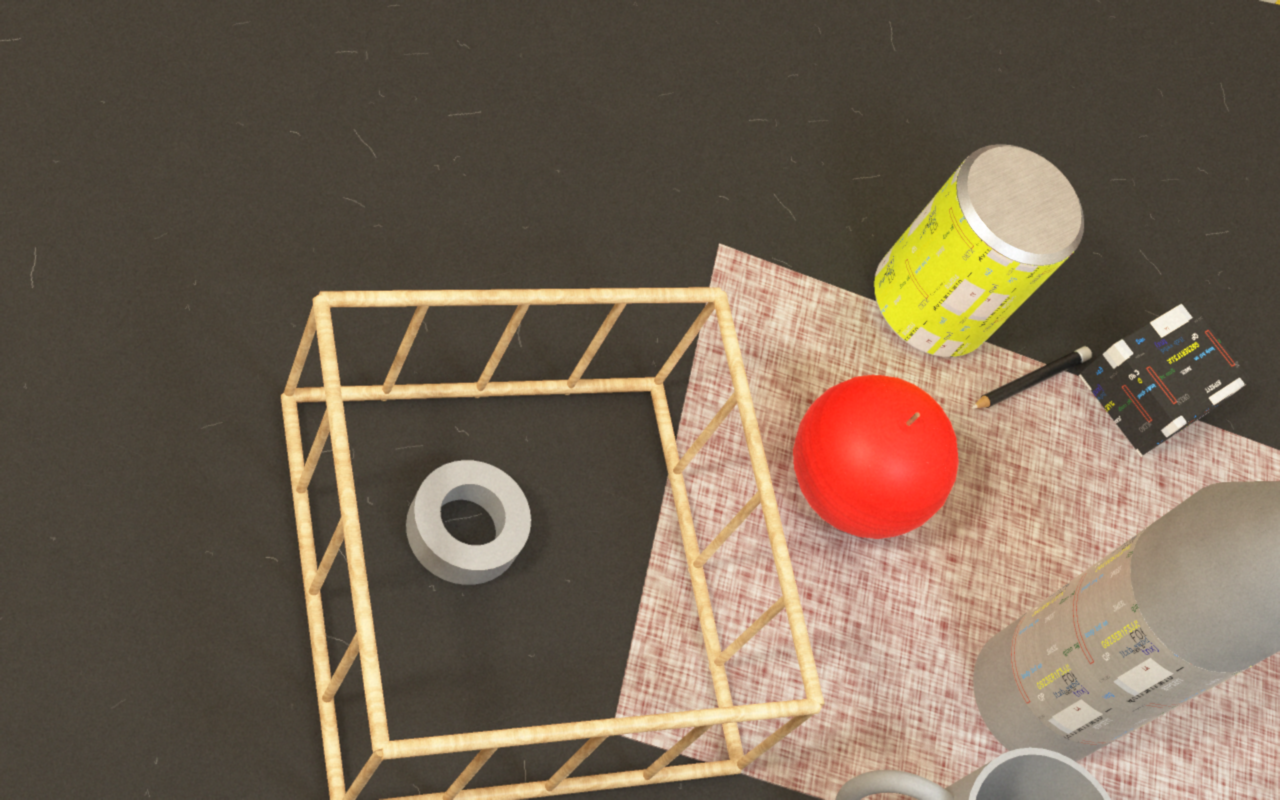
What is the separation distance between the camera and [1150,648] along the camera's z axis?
2.649ft

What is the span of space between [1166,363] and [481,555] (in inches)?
16.36

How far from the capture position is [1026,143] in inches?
44.29

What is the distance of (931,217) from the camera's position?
3.175ft

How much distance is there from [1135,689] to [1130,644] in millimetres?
29

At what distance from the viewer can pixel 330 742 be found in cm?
80.9

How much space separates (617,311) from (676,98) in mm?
232

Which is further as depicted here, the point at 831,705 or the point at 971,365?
the point at 971,365

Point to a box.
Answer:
(1164, 377)

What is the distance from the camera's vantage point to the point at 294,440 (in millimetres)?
869

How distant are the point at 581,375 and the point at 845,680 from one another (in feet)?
0.664

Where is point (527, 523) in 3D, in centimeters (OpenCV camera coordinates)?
(-5.4, 5.9, 87.6)

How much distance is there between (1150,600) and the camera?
0.797 meters

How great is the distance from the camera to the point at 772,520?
0.822m

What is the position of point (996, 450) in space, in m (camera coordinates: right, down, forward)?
(0.197, 0.028, 1.009)

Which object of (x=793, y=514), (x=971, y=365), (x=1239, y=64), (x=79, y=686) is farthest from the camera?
(x=1239, y=64)

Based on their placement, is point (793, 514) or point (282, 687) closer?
point (282, 687)

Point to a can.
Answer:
(978, 250)

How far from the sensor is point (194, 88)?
95.2 cm
